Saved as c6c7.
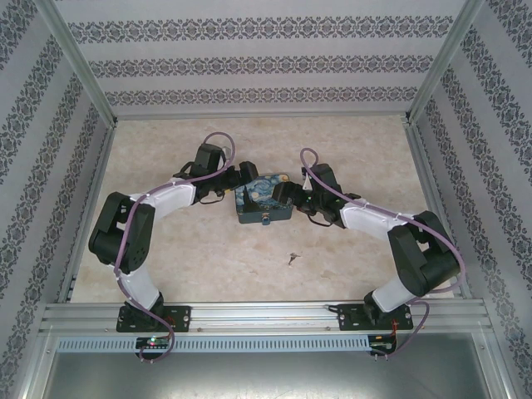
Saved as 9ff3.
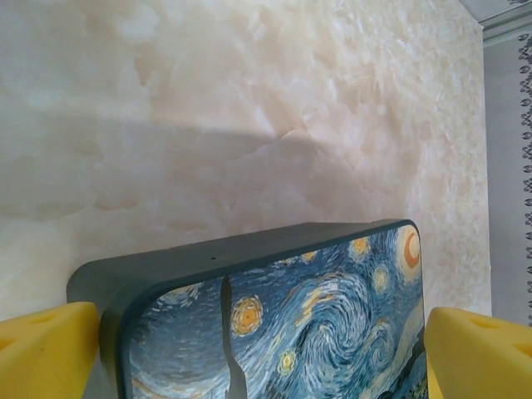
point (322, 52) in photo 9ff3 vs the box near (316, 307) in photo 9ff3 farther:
Point (322, 52) in photo 9ff3.
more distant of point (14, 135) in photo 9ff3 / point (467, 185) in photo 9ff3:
Point (467, 185) in photo 9ff3.
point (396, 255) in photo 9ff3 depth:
17.2 cm.
